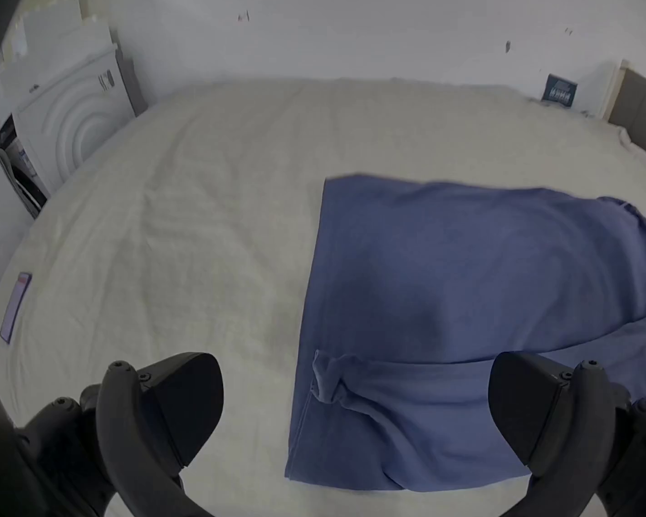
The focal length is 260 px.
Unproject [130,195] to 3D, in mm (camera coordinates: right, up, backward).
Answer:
(-374, 107, -401)

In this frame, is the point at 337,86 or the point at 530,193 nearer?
the point at 530,193

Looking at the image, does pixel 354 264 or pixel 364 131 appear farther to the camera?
pixel 364 131

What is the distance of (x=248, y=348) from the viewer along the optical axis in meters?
0.235

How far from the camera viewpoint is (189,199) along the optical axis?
370 millimetres

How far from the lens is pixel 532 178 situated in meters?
0.332

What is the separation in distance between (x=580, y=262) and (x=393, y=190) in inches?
11.55

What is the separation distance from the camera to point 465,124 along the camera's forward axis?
1.493 ft

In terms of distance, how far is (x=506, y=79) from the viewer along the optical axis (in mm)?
641

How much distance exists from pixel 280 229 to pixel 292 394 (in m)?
0.189

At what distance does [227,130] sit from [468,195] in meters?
0.502

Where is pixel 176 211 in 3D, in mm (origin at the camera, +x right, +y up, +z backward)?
(-228, 66, -357)

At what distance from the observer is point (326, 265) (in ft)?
0.919

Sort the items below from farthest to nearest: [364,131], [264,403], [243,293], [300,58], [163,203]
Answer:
[300,58] > [364,131] > [163,203] > [243,293] > [264,403]

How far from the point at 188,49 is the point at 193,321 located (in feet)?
3.635

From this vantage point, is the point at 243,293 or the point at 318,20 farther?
the point at 318,20

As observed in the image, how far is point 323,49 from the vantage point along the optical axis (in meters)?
0.713

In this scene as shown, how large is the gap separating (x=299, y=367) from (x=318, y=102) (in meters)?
0.588

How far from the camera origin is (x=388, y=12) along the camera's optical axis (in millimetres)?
562

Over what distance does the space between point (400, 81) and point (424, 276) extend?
2.386 feet

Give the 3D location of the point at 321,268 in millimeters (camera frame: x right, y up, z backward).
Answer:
(-1, -11, -278)

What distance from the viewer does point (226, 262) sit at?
295 millimetres

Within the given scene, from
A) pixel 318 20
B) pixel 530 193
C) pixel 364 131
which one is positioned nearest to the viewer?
pixel 530 193
